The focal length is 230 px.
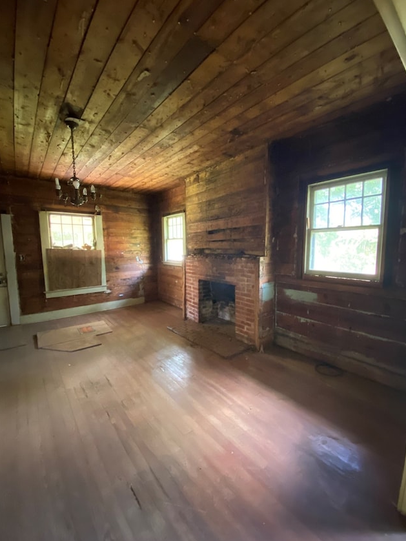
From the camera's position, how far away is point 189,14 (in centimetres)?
127

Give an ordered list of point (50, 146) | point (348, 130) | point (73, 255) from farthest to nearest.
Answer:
point (73, 255), point (50, 146), point (348, 130)

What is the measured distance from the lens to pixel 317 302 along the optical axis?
9.42ft

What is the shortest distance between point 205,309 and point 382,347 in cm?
273

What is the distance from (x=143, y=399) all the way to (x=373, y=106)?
3615 millimetres

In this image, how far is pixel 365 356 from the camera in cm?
250

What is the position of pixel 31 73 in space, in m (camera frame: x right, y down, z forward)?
(-1.25, -1.44, 1.69)

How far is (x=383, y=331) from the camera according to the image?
2367mm

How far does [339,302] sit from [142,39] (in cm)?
294

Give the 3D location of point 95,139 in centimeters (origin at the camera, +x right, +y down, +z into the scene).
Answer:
(-129, -157, 276)

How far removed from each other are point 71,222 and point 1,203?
1.14 meters

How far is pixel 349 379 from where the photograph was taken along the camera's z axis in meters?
2.48

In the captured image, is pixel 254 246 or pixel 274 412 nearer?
pixel 274 412

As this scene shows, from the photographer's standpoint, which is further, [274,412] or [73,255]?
[73,255]

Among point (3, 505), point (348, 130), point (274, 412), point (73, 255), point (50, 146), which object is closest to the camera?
point (3, 505)

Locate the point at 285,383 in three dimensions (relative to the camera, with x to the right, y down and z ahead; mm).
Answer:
(883, 1212, 2455)

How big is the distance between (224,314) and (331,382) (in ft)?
7.50

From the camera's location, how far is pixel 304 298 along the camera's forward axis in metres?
3.00

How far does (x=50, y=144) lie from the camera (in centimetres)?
289

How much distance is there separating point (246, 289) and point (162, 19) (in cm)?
280

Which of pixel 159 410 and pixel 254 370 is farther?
pixel 254 370

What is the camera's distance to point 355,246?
2578mm

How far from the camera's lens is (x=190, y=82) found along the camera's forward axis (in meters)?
1.79
